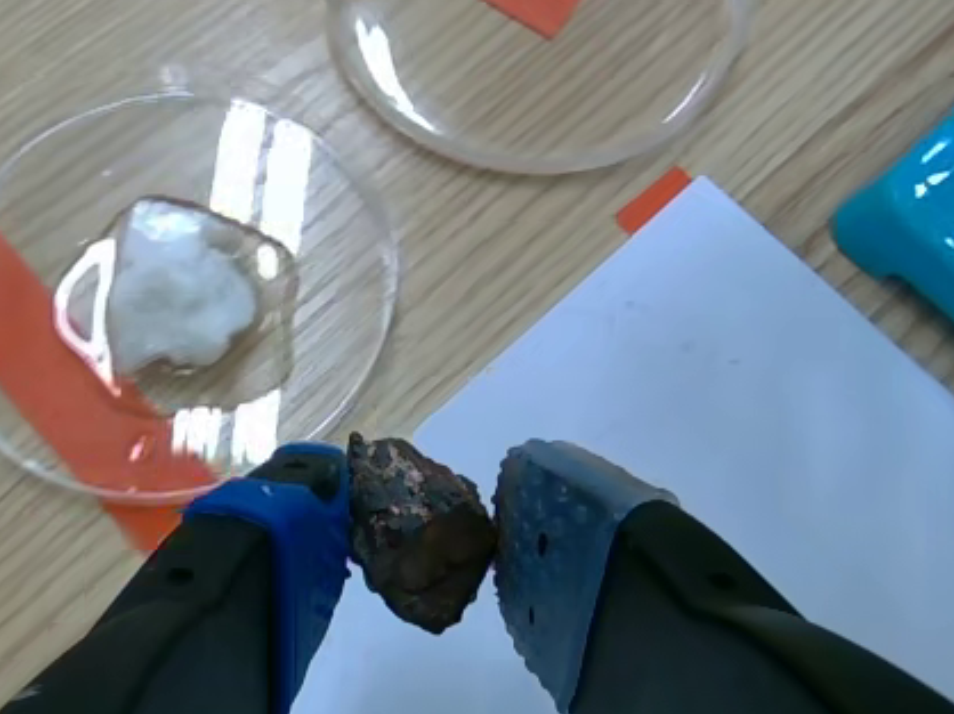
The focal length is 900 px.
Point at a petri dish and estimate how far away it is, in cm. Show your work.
Pixel: (546, 49)
Edge pixels: (334, 51), (738, 51)
Size in pixels = 738 - 334 = 404 px
True size: about 8.7 cm
Distance = focal length * true size / size in pixels = 900 * 8.7 / 404 = 19.4 cm
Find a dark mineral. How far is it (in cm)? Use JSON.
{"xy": [423, 534], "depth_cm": 12.4}
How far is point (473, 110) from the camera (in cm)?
19.0
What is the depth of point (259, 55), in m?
0.195
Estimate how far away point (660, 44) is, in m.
0.195
